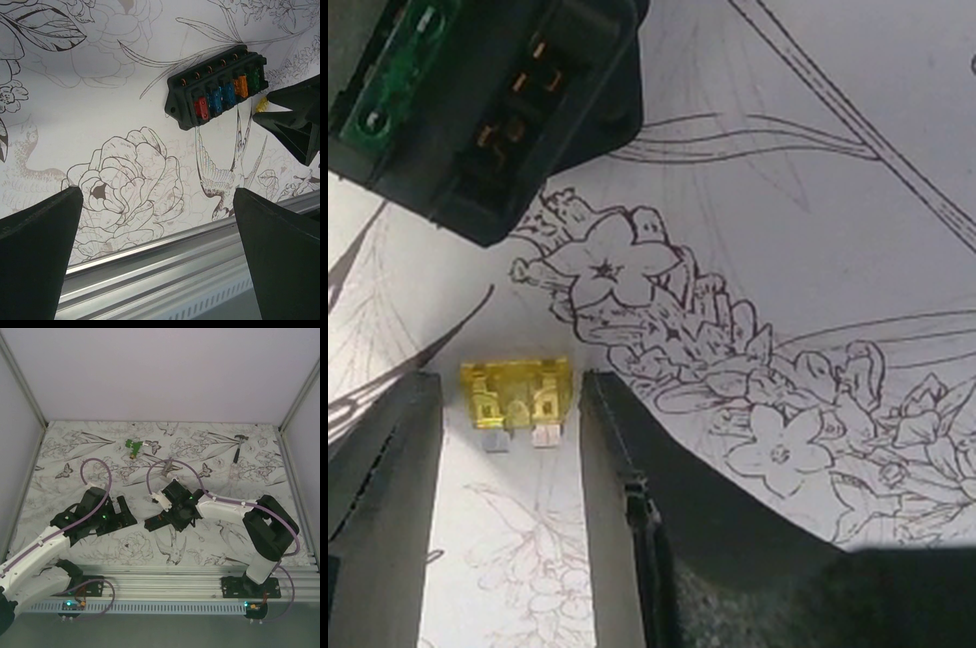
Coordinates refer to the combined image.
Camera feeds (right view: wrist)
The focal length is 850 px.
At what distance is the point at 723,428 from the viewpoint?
6.32 inches

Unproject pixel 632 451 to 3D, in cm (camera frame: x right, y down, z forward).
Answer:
(-0.3, 1.5, 10.4)

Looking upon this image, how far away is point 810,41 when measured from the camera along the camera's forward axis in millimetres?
124

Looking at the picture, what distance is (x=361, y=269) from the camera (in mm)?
134

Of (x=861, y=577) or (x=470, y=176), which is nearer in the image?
(x=861, y=577)

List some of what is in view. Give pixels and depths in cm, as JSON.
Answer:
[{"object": "small yellow fuse", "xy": [517, 397], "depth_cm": 14.6}]

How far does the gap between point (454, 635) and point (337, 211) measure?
0.337ft

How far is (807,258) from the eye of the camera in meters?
0.144

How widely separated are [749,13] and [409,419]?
0.240 ft

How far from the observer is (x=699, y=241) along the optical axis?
0.139 m

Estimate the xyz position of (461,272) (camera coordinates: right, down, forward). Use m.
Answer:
(-0.031, -0.008, 0.137)

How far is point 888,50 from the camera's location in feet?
0.415

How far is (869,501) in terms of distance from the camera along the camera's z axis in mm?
175

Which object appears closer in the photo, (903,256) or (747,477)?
(903,256)

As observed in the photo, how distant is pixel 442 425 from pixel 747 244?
0.192 feet

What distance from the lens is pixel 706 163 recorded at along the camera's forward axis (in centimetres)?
13.2

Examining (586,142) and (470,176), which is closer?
(470,176)

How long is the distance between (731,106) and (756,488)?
7.7 centimetres
